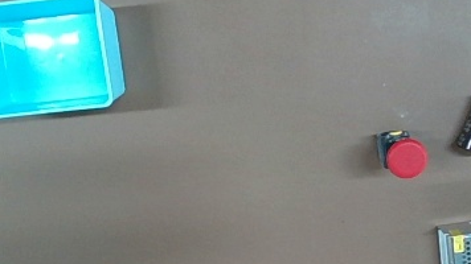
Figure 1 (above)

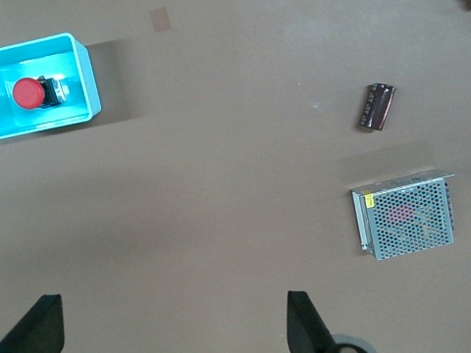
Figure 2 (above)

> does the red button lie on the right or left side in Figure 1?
right
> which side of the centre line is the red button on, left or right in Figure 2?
left
